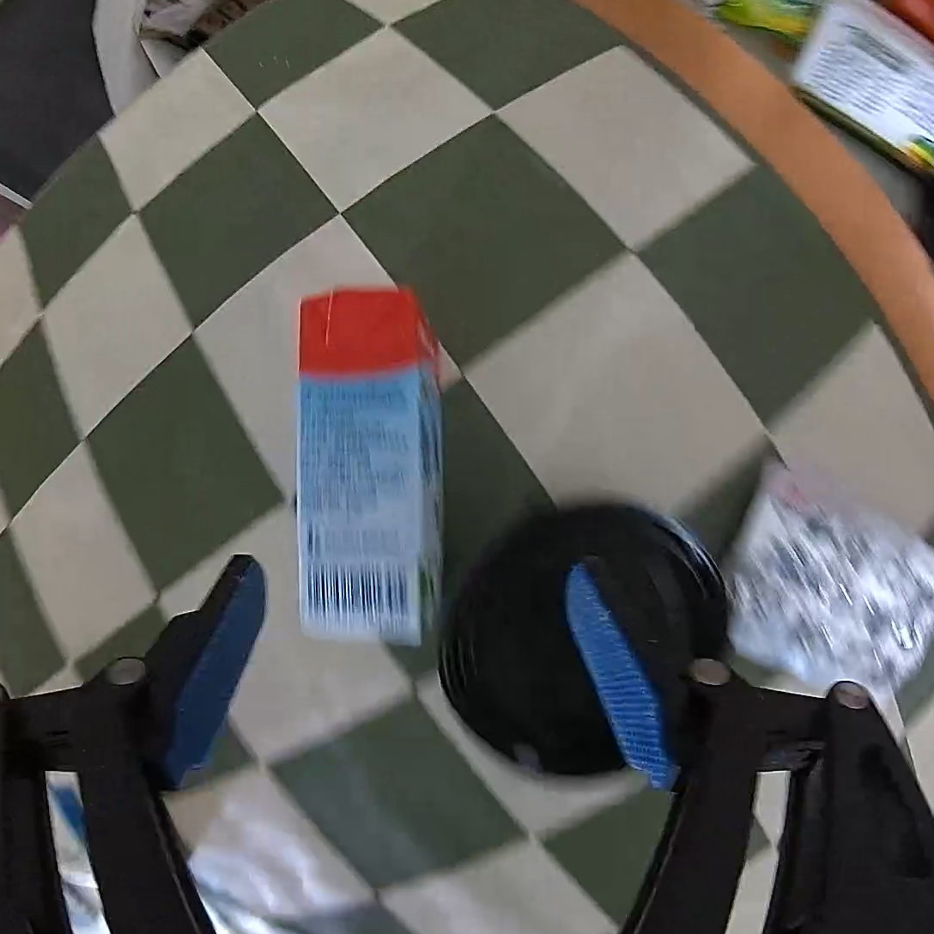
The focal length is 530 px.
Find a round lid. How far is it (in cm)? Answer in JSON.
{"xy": [524, 617], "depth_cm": 15.6}
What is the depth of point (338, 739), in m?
0.168
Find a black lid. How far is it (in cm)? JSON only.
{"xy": [558, 669], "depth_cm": 15.3}
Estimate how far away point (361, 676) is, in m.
0.170
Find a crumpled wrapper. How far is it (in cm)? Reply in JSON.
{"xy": [841, 591], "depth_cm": 14.1}
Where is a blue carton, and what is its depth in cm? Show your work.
Location: (369, 463)
Edge pixels: (369, 287), (369, 639)
Span in the image = 639 - 287 = 352 px
Real span ~ 9.0 cm
Depth = focal length * real span / span in the image = 530 * 9.0 / 352 = 13.6 cm
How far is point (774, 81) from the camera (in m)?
0.158
